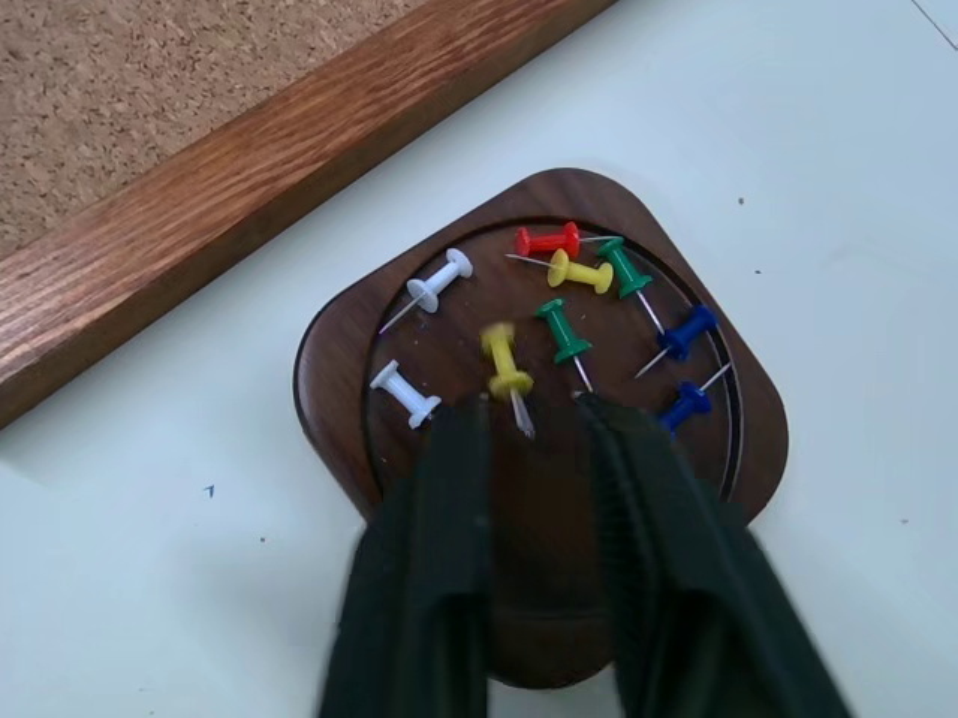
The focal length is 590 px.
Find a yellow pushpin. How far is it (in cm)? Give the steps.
Pixel: (511, 382)
Edges: (491, 327), (529, 437)
Apparent span = √((529 - 491)² + (437 - 327)²) = 116 px
Actual span ≈ 2.5 cm
Depth = focal length × actual span / apparent span = 590 × 2.5 / 116 = 12.7 cm
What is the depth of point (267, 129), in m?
0.122
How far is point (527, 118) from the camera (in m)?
0.153
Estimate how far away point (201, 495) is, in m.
0.118
